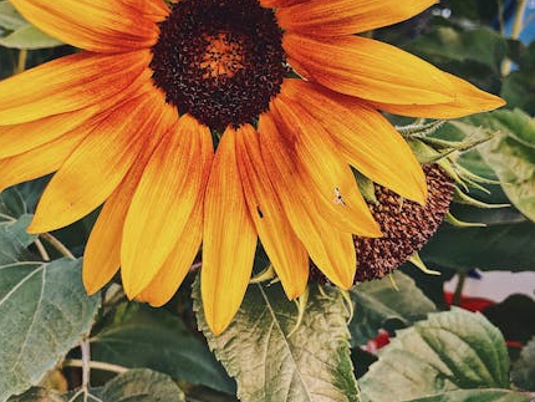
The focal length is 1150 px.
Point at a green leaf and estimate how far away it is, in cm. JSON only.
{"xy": [437, 360], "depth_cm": 38.1}
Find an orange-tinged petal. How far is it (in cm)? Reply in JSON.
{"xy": [225, 238], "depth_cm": 32.0}
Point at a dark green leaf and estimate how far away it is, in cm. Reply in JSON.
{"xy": [159, 347], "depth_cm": 41.5}
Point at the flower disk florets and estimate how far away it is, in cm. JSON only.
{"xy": [219, 57], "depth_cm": 35.7}
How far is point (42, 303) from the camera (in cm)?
34.7
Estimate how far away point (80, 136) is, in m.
0.33
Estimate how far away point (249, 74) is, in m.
0.35
